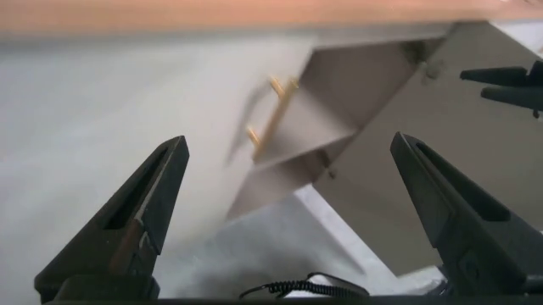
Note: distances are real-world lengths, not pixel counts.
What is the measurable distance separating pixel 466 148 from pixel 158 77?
0.602 meters

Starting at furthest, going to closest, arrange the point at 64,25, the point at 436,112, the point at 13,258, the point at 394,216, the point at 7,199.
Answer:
the point at 394,216 > the point at 436,112 > the point at 13,258 > the point at 7,199 > the point at 64,25

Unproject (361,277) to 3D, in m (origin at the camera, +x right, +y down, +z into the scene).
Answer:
(0.305, 0.408, 0.917)

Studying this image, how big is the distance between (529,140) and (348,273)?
0.636m

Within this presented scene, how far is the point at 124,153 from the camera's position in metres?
0.245

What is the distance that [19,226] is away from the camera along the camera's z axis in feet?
0.807

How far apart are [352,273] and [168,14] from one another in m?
0.956

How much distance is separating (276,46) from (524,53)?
469 mm

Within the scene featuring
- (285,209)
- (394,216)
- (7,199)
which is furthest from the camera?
(285,209)

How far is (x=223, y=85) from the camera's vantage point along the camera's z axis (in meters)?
0.243

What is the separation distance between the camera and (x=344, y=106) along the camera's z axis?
2.467 feet

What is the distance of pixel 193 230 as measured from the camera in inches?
23.42

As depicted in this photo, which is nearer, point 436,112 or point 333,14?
point 333,14

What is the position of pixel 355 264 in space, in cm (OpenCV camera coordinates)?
(28.8, 37.2, 93.6)

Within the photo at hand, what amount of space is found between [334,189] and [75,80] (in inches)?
31.06

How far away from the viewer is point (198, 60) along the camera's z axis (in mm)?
200

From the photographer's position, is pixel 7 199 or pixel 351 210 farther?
pixel 351 210

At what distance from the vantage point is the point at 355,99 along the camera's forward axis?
2.362ft

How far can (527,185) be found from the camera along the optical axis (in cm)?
50.0

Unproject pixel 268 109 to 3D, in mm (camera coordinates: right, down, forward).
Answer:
(-3, -56, 335)

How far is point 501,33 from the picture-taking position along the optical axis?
457 mm

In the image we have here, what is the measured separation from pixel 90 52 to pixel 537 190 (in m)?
0.686

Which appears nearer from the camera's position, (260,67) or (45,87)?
(45,87)
